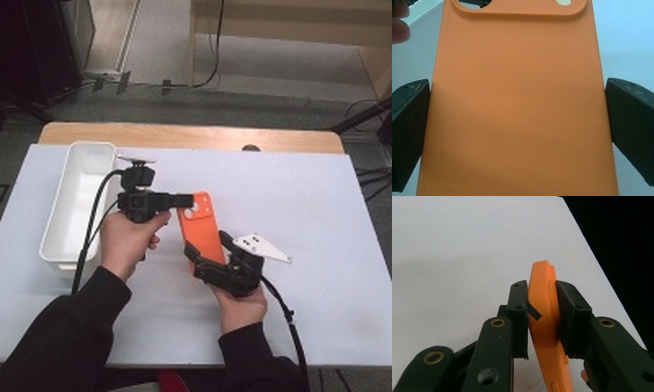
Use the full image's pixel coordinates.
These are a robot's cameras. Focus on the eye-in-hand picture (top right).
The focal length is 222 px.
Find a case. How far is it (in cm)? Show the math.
Location: (517, 116)
Edge pixels: (432, 96), (604, 96)
Apparent span = 604 − 432 = 172 px
Actual span ≈ 6.5 cm
Distance = focal length × actual span / apparent span = 222 × 6.5 / 172 = 8.4 cm
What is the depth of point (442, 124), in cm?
7.9
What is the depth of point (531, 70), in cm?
8.7
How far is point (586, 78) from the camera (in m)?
0.09
